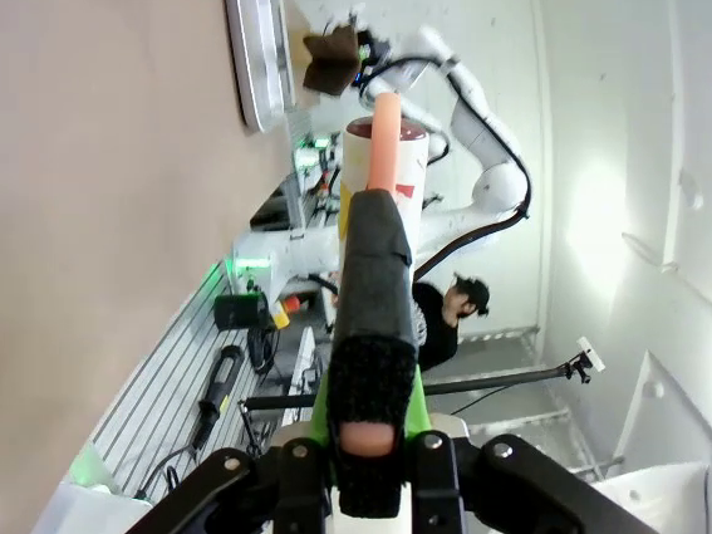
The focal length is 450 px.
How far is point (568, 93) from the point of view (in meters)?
3.44

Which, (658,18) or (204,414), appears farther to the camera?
(658,18)

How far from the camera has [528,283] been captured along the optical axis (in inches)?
181.01

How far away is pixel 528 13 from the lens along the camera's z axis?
3751 mm

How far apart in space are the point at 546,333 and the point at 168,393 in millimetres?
4582

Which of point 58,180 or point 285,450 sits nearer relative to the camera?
point 285,450

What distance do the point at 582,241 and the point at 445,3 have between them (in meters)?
2.57

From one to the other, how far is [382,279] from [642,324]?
10.578ft

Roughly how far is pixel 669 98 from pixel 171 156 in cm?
274.7

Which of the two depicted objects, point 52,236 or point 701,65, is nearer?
point 52,236

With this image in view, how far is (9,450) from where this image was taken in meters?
0.19

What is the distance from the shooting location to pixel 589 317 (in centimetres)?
350.6

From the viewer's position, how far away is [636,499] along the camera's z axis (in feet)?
0.90

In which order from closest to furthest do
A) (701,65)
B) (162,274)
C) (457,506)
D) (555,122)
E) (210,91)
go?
(457,506) → (162,274) → (210,91) → (701,65) → (555,122)

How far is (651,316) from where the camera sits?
8.339 ft

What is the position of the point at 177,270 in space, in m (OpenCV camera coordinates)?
(-0.190, 0.003, 0.458)

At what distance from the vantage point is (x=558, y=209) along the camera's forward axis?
13.225ft

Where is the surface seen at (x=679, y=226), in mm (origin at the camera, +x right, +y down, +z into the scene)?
(1888, -244, 2171)

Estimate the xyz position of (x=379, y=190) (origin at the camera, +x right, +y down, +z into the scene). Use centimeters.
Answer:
(0.9, -2.7, 16.0)

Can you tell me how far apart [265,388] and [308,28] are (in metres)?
2.80

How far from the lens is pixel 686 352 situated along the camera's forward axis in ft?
7.00

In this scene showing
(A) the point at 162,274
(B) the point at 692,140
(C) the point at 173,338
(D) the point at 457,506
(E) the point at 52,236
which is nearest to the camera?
(D) the point at 457,506

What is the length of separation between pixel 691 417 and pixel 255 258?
258.7 centimetres
